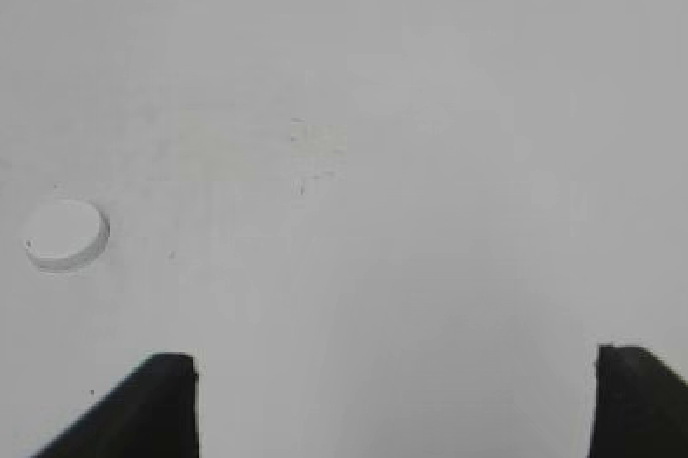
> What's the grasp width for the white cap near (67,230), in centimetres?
Approximately 4.1 centimetres.
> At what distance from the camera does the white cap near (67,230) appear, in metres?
That's 0.431 metres.
